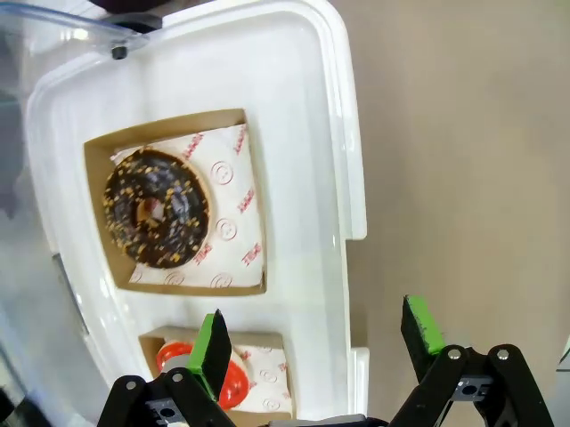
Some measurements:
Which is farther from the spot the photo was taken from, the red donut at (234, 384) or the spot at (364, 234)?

The red donut at (234, 384)

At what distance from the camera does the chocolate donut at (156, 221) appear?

9.2 in

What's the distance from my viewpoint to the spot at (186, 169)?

8.9 in

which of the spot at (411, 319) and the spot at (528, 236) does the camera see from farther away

The spot at (528, 236)

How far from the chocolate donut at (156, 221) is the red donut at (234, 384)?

6.4 in

